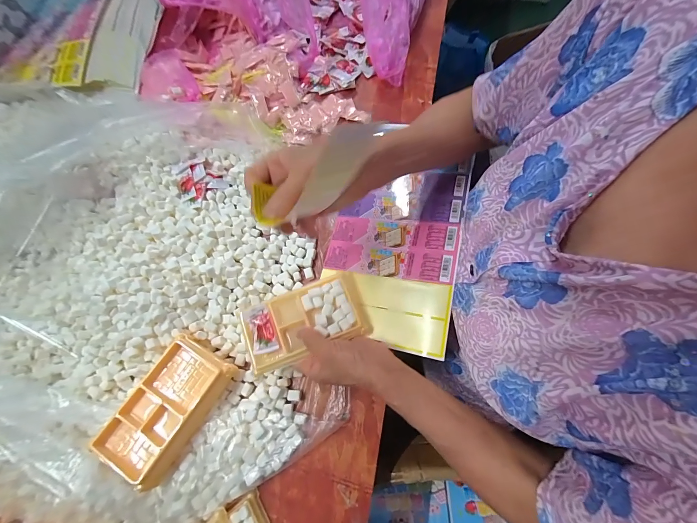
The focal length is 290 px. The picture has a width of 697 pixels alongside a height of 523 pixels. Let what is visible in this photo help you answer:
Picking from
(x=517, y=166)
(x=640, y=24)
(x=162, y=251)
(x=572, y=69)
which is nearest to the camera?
(x=640, y=24)

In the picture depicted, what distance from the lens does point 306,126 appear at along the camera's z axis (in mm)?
492

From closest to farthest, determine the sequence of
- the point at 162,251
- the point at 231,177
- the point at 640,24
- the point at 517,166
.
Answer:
the point at 640,24, the point at 517,166, the point at 162,251, the point at 231,177

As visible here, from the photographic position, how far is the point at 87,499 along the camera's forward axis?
0.309 metres

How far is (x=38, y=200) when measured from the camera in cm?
48.4

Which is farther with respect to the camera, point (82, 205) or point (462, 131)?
point (82, 205)

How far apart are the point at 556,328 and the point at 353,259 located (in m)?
0.242

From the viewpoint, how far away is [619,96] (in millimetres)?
182

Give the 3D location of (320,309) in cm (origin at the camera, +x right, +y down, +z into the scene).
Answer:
(-3.3, 5.8, 35.4)

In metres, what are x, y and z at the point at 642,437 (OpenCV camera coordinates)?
(0.152, 0.091, 0.152)

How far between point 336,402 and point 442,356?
0.459ft

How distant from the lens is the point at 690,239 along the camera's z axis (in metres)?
0.148

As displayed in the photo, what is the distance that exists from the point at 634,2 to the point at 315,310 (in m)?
0.349

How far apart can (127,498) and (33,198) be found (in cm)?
48.8

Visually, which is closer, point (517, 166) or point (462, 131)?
point (517, 166)

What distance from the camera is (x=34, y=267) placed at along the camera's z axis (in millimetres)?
450

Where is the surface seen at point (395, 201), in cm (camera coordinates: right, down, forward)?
(6.5, -8.4, 40.8)

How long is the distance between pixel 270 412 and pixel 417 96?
52.8 cm

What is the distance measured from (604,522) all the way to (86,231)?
670 millimetres

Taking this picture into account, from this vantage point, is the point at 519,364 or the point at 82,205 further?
the point at 82,205

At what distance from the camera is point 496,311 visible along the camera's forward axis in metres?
0.265

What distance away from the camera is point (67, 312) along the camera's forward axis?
39.8cm

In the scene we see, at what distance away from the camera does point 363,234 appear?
40.5 centimetres
